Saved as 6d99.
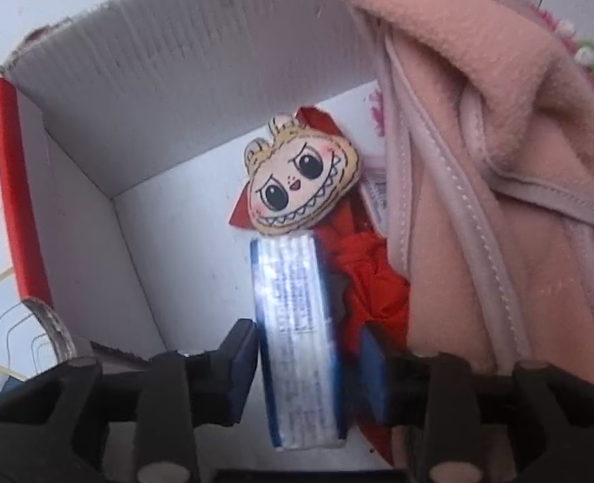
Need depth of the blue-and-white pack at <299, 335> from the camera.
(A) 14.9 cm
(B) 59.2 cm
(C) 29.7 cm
(A)
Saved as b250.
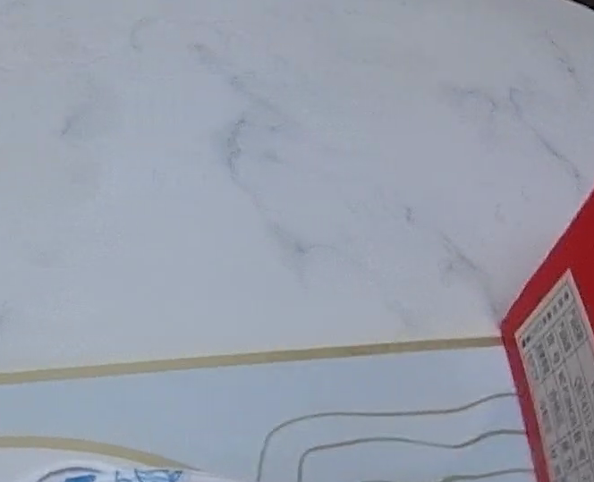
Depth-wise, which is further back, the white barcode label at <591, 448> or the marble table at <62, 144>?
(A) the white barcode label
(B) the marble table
(B)
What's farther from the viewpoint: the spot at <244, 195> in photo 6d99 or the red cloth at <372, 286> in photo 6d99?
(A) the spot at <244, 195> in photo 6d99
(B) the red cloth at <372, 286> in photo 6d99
(A)
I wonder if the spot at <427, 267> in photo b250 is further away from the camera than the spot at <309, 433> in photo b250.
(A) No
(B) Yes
(B)
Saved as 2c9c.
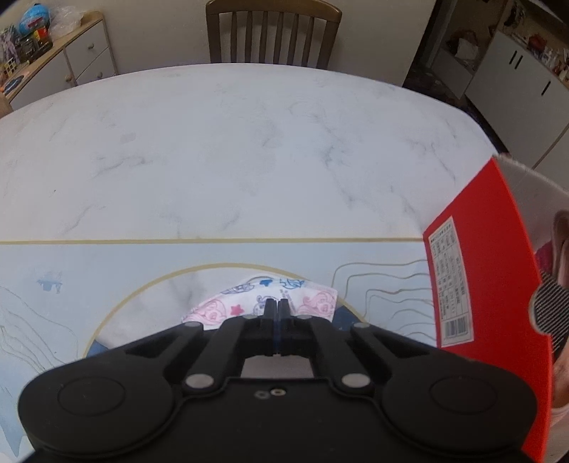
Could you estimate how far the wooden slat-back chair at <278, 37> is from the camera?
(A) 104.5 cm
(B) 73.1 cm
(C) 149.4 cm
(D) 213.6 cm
(B)
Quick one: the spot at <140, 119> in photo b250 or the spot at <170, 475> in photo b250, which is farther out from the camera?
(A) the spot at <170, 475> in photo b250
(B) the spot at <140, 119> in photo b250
(B)
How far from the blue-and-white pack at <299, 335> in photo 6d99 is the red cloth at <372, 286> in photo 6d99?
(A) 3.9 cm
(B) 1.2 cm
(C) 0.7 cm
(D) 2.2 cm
(A)
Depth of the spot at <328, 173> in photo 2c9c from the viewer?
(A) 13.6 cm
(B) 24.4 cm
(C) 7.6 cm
(B)
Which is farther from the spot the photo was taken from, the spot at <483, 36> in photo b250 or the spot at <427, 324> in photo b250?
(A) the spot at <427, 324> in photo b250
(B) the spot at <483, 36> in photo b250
(B)
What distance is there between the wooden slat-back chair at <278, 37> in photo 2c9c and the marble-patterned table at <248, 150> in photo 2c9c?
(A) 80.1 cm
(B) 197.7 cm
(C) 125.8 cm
(A)
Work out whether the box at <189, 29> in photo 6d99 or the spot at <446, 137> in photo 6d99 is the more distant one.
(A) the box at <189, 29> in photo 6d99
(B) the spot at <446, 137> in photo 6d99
(A)
